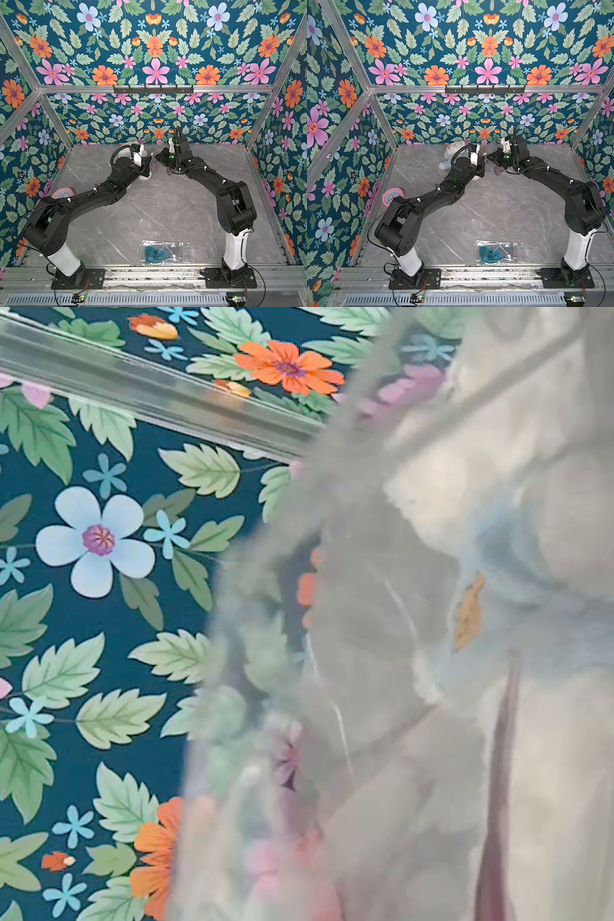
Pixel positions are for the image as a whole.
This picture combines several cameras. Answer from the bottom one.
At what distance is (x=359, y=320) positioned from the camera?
52.7cm

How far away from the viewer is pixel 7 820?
658 millimetres

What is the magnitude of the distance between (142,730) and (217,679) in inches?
3.00

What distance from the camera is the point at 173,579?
2.350 ft

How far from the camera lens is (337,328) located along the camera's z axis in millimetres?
547

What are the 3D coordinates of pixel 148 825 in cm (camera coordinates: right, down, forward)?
(-13.1, 17.8, 69.5)

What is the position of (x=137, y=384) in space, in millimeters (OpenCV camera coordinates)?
(-133, -183, 677)

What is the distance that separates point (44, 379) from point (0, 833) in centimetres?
34.7

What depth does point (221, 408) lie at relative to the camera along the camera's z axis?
2.320 ft

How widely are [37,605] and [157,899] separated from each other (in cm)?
26.3

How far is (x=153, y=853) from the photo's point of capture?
696 millimetres

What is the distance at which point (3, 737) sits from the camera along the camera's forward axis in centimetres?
66.0

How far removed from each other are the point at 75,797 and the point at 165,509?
0.821 feet

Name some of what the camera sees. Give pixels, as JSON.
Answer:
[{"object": "thin pink strip", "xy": [494, 903]}, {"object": "pouch", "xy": [420, 680]}]

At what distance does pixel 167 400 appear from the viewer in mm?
685
